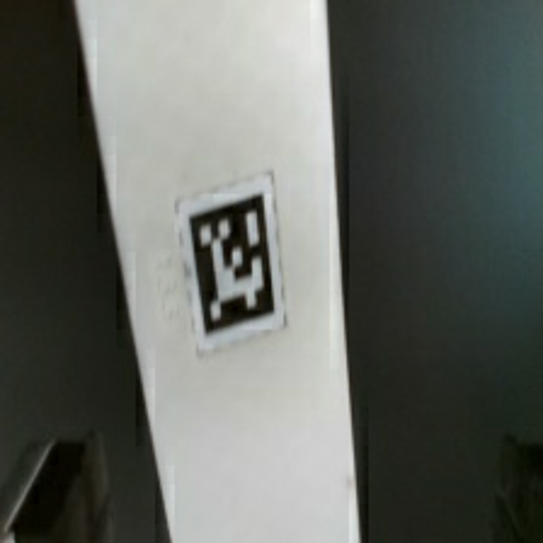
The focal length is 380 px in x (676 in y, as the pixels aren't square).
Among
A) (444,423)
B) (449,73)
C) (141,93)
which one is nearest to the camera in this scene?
(141,93)

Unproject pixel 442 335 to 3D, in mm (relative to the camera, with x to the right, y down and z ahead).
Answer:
(64, 15, 147)

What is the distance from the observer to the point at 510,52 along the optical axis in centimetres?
12.8

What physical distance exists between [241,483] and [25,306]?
0.09 meters

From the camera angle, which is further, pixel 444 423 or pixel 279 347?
pixel 444 423

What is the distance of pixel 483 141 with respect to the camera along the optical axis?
13.3cm

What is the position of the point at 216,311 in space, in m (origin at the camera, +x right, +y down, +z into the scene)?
(-0.016, 0.007, 0.105)

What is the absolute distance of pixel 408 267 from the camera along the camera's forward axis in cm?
14.1

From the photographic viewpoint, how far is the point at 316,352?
109mm

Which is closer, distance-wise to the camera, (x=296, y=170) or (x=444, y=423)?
(x=296, y=170)

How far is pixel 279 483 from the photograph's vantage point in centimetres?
11.6

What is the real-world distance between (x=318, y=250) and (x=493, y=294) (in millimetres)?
82

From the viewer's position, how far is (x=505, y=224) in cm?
13.9

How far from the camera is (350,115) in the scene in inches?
5.07

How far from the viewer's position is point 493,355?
0.15 metres

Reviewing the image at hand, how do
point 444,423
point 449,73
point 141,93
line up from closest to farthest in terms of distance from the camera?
point 141,93 → point 449,73 → point 444,423

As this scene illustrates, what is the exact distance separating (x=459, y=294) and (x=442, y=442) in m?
0.04

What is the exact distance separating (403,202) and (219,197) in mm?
70

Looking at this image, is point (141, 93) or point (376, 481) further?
point (376, 481)

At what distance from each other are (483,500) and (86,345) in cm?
16.4

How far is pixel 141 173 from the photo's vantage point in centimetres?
9.6

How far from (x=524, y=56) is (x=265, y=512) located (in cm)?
12.0

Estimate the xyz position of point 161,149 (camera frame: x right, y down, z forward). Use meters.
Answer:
(-0.028, -0.017, 0.096)
